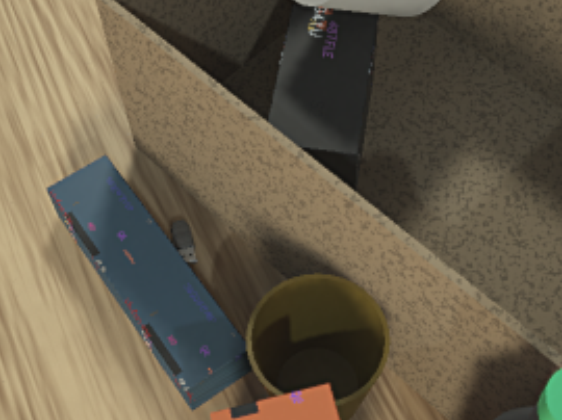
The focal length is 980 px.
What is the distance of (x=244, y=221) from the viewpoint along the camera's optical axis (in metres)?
0.684

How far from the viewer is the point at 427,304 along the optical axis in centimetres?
54.6

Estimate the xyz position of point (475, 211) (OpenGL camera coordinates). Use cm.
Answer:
(14.3, -0.1, -71.8)

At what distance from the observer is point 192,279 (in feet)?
2.153

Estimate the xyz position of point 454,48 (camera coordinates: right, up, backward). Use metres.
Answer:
(0.143, 0.133, -0.797)

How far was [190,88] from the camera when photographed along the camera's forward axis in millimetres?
596

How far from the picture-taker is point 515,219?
0.713 m

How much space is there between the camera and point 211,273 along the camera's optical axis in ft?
2.299

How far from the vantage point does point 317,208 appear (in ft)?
1.880

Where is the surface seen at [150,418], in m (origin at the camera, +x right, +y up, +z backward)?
(-0.085, -0.137, -0.648)

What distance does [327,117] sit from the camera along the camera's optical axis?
67.0 cm

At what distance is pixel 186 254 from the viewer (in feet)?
2.300
